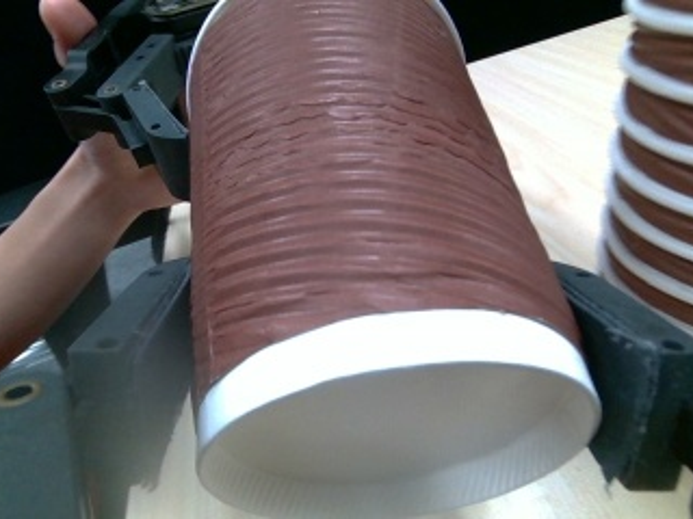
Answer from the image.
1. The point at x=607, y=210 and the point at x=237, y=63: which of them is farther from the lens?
point at x=607, y=210
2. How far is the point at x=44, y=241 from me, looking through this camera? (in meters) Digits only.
0.262
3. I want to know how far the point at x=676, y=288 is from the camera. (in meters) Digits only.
0.139
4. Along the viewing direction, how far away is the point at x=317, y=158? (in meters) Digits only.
0.067
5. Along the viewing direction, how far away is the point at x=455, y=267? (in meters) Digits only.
0.057
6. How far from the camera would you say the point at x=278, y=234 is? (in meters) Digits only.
0.063
